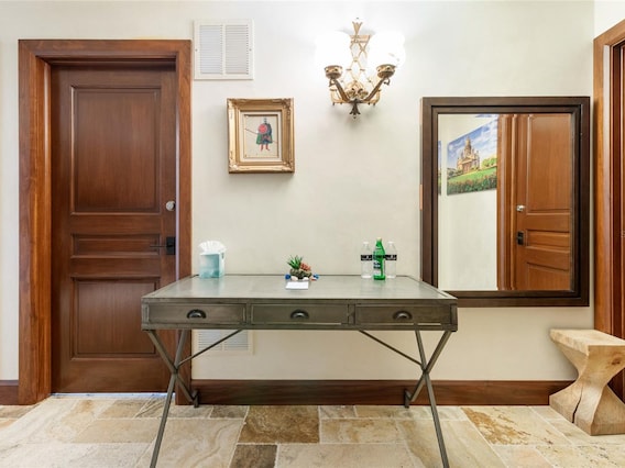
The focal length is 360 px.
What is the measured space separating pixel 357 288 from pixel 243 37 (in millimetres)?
1749

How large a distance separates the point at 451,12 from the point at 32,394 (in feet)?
12.1

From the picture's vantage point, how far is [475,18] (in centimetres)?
235

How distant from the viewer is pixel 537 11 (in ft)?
7.68

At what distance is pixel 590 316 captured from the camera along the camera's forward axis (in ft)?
7.81

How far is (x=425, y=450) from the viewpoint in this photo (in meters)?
1.91

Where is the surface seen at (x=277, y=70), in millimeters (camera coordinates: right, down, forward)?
(-226, -1063, 2355)

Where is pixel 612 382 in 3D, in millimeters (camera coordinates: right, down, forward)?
(1891, 940, 2311)

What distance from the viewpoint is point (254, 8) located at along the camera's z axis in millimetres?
2345

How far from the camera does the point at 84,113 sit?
2479 millimetres

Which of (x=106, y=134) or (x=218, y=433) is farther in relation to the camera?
(x=106, y=134)

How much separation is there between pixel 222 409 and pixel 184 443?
14.6 inches

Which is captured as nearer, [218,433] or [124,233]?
[218,433]

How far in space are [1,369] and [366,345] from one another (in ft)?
7.90

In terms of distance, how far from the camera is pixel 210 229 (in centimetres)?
236

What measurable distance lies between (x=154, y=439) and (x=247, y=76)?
2230mm

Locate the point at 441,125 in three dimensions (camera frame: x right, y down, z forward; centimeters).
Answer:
(82, -69, 232)

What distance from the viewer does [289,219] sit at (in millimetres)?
2373

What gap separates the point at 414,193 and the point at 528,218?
0.73 m

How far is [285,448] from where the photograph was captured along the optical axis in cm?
191
